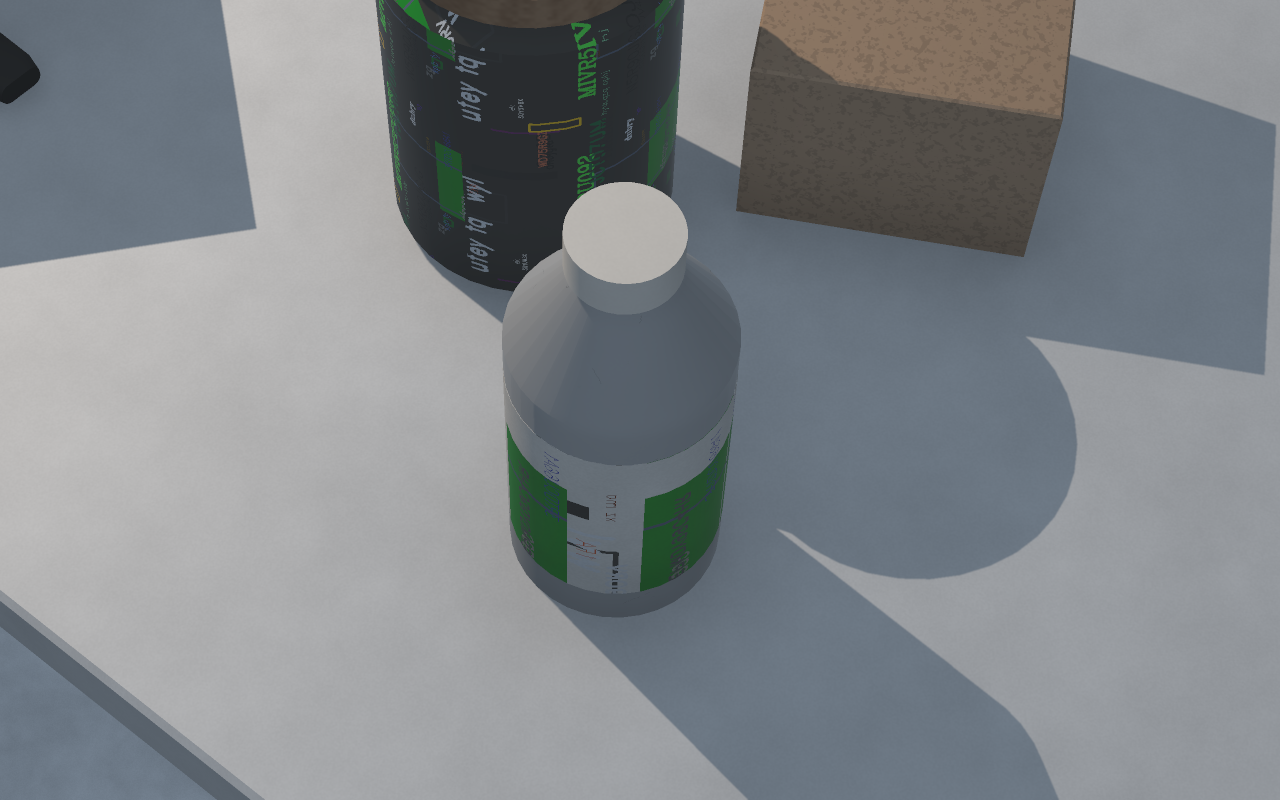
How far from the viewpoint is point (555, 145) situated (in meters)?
0.66

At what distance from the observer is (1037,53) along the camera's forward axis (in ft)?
2.27

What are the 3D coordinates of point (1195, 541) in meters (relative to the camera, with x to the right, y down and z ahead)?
(0.162, 0.041, 0.689)

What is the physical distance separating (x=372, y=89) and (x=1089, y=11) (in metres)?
0.24

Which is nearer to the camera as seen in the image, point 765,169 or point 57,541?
point 57,541

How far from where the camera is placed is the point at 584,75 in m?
0.64

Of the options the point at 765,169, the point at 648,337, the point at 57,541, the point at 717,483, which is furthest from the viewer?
the point at 765,169

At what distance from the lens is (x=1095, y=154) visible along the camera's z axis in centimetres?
76.3

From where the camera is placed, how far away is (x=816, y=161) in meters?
0.72

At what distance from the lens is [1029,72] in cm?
68.9

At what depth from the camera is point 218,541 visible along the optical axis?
0.68 metres

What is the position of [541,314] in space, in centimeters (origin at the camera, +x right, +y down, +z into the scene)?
(-2.4, -2.1, 58.5)

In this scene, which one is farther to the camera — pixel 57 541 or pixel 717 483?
pixel 57 541

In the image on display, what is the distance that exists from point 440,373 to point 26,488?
0.13 metres

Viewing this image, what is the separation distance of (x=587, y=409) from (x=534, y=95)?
104 mm

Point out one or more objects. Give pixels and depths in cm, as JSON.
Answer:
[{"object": "box", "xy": [907, 116], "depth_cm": 69.2}]

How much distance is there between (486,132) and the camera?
0.66 meters

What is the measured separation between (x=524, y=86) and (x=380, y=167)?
0.13 metres
